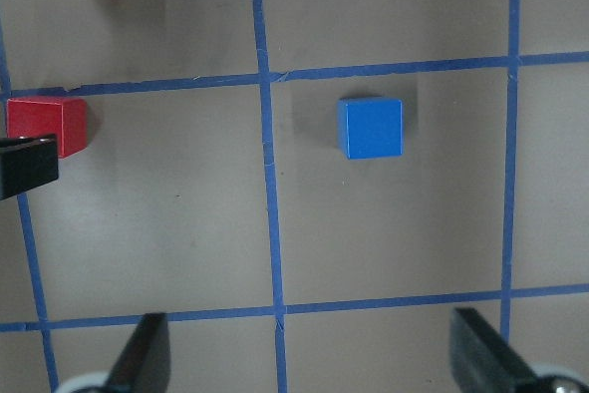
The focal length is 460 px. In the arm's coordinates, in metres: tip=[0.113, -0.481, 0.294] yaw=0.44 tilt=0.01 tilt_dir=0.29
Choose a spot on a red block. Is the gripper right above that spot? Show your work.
Red block: pixel (32, 116)
Going straight down, the gripper lands at: (281, 178)
Error right in the picture ≈ -0.212 m
Error up in the picture ≈ 0.068 m
Picture right, in the arm's axes = (cos(yaw), sin(yaw)) = (cos(0.44), sin(0.44)) = (0.905, 0.426)
Picture up, in the arm's axes = (-sin(yaw), cos(yaw)) = (-0.426, 0.905)
Move = error right · picture right + error up · picture up = -0.212 · (0.905, 0.426) + 0.068 · (-0.426, 0.905) = (-0.221, -0.029) m
Target = tip + move = (0.113, -0.481) + (-0.221, -0.029) = (-0.108, -0.510) m
Length of the move = √((-0.221)² + (-0.029)²) = 0.223 m
Lined up (within 0.02 m)? 0.223 ≥ 0.02, so no
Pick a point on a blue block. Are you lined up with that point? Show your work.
Blue block: pixel (371, 121)
Going straight down, the gripper lands at: (281, 178)
Error right in the picture ≈ 0.076 m
Error up in the picture ≈ 0.057 m
Picture right, in the arm's axes = (cos(yaw), sin(yaw)) = (cos(0.44), sin(0.44)) = (0.905, 0.426)
Picture up, in the arm's axes = (-sin(yaw), cos(yaw)) = (-0.426, 0.905)
Move = error right · picture right + error up · picture up = 0.076 · (0.905, 0.426) + 0.057 · (-0.426, 0.905) = (0.044, 0.084) m
Target = tip + move = (0.113, -0.481) + (0.044, 0.084) = (0.157, -0.397) m
Length of the move = √(0.044² + 0.084²) = 0.095 m
Lined up (within 0.02 m)? 0.095 ≥ 0.02, so no
